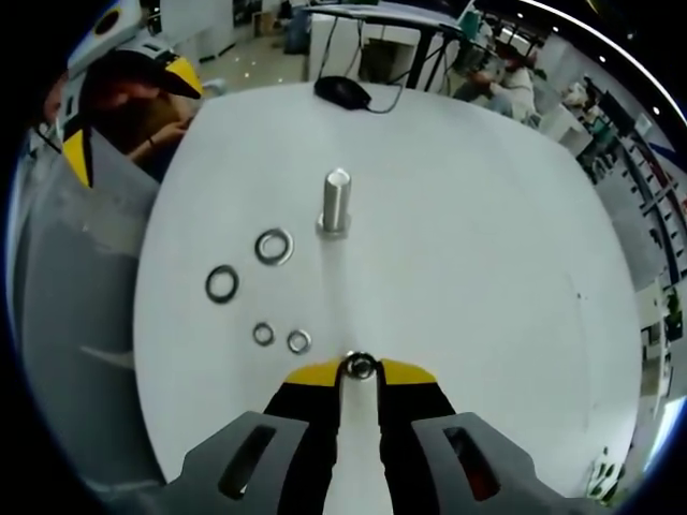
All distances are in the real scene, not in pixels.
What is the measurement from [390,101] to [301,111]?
0.165 meters

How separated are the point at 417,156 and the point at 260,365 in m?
0.299

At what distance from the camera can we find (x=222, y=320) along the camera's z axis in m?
0.166

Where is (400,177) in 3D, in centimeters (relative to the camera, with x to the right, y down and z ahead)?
(5.8, -9.9, 25.2)

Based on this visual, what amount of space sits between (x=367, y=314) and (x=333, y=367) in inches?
3.59

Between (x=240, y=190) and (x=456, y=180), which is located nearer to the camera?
(x=240, y=190)

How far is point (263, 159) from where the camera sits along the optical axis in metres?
0.241

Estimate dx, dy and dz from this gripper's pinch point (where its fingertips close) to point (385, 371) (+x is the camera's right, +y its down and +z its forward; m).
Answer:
(0.011, -0.014, -0.036)

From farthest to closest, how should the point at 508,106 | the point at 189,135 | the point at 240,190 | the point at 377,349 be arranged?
the point at 508,106, the point at 189,135, the point at 240,190, the point at 377,349

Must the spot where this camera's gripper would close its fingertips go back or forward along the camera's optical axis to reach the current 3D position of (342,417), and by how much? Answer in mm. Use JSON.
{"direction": "forward", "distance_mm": 23}

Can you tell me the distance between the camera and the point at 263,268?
0.620 ft

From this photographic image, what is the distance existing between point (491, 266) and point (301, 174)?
236mm

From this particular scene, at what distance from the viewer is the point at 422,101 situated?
35.8 centimetres

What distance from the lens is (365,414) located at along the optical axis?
15.1 cm

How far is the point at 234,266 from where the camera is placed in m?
0.186

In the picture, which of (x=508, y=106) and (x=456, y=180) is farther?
(x=508, y=106)

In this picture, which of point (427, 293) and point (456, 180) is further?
point (456, 180)

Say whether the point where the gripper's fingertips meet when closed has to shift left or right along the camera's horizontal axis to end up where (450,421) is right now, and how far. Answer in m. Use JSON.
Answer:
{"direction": "right", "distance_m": 0.026}

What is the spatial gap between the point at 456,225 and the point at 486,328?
0.383ft

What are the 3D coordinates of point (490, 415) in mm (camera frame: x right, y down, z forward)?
(136, 152, 155)

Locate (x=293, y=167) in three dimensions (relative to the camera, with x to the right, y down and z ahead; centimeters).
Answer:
(-6.7, -10.7, 23.9)

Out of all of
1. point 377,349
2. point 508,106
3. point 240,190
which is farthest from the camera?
point 508,106

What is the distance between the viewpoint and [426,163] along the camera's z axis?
0.888 feet

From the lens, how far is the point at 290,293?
18.4 cm

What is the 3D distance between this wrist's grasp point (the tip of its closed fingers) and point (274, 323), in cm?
8.2

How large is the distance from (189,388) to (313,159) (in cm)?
27.5

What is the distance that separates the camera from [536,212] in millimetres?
276
